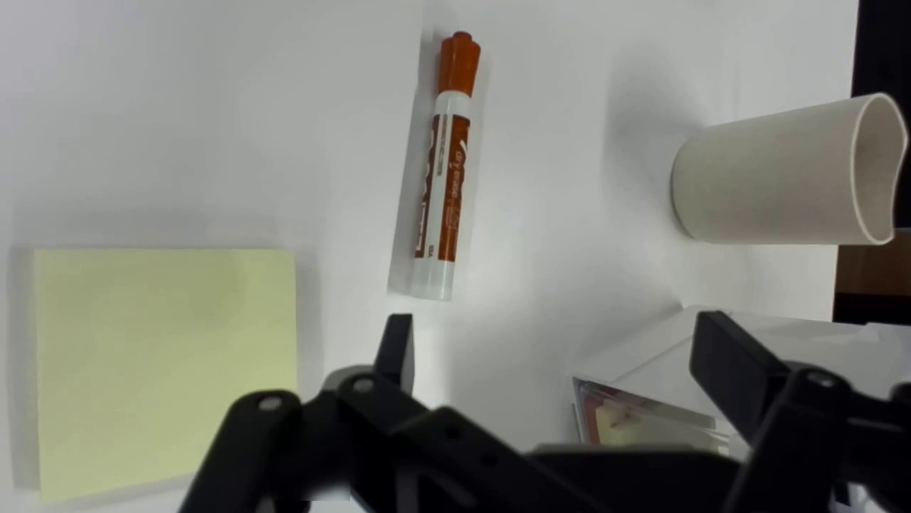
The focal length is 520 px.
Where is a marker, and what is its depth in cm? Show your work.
Pixel: (460, 50)
Opposite edges: (430, 298), (461, 31)
Size in the image = sqrt((461 - 430)**2 + (298 - 31)**2) = 269 px
Real size ~ 11.7 cm
Distance from the camera = focal length * real size / size in the image = 520 * 11.7 / 269 = 22.6 cm
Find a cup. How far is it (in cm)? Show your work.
Pixel: (786, 175)
Opposite edges: (788, 243), (789, 111)
Size in the image = sqrt((789 - 788)**2 + (243 - 111)**2) = 132 px
Real size ~ 7.3 cm
Distance from the camera = focal length * real size / size in the image = 520 * 7.3 / 132 = 28.8 cm
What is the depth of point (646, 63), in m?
0.323
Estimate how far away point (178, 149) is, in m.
0.180
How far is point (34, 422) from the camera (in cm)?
16.2
